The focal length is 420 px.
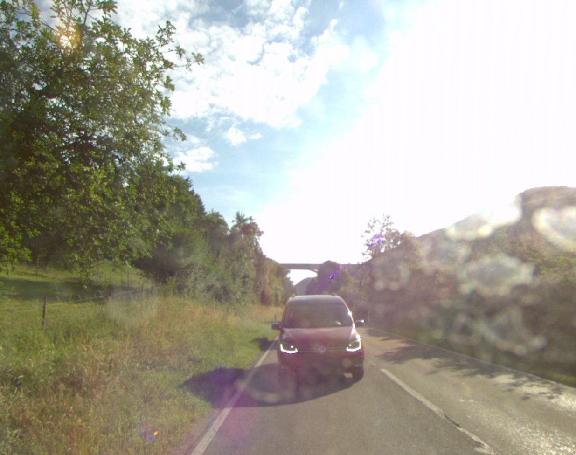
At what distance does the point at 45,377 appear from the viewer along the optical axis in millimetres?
6100

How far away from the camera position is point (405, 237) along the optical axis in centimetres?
5518

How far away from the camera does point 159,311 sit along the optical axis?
16653 millimetres

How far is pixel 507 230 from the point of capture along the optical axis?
1869cm

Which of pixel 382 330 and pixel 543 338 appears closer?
pixel 543 338

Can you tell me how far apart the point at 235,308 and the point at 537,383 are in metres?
19.8

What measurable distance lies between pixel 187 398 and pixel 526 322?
15131 millimetres

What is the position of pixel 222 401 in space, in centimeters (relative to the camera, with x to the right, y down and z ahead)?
(-120, 314, 730)

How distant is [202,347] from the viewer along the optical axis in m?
12.6

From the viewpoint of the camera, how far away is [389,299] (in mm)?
38912

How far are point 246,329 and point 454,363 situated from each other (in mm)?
13483

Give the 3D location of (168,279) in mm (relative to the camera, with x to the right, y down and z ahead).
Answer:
(-6544, 2881, 23201)

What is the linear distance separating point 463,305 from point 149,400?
48.7ft

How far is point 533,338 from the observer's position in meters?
15.8

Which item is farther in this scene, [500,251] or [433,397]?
[500,251]

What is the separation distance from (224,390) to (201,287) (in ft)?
58.7

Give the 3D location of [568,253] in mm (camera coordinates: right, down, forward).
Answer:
(10769, 1026, 16231)

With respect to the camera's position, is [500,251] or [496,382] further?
[500,251]

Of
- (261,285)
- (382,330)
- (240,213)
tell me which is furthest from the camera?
(261,285)

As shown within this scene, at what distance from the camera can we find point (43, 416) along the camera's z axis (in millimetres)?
5078

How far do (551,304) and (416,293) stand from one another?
15.6m

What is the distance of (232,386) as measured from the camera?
849 centimetres

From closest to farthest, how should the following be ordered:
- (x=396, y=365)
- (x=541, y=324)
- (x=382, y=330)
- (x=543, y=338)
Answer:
1. (x=396, y=365)
2. (x=543, y=338)
3. (x=541, y=324)
4. (x=382, y=330)
